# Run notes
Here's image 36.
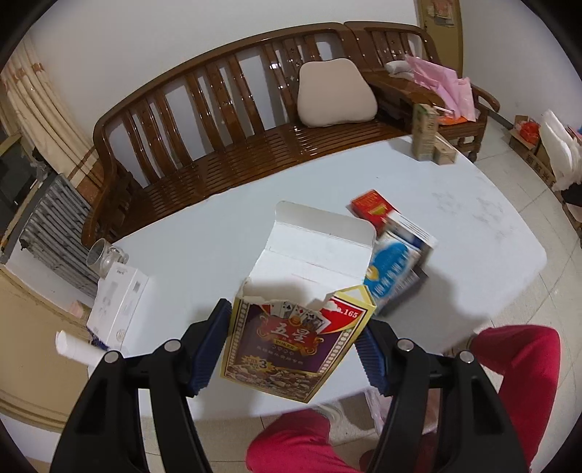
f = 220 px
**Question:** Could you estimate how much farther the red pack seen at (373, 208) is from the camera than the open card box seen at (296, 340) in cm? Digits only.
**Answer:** 27.2

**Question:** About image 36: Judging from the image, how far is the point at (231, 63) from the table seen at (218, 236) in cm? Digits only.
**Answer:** 108.7

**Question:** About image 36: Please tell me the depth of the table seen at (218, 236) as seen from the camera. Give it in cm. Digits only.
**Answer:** 44.6

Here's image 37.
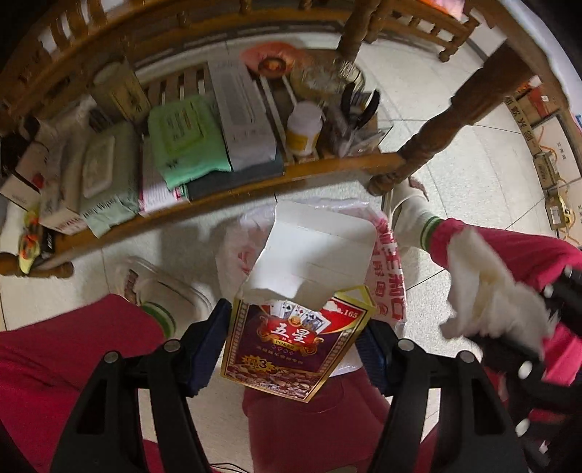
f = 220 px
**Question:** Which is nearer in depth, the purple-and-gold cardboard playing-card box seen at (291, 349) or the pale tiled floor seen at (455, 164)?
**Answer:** purple-and-gold cardboard playing-card box

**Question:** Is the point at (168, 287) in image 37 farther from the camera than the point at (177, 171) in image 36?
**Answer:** no

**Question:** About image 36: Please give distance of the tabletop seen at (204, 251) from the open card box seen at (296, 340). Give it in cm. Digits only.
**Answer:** 38.1

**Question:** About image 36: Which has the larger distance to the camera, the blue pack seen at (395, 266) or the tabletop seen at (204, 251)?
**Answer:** tabletop

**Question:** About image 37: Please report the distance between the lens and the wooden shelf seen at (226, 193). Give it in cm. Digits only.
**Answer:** 32.0

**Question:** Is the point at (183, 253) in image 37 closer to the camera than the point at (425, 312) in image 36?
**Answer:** no

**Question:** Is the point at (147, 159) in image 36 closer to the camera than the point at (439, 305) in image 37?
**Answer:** no

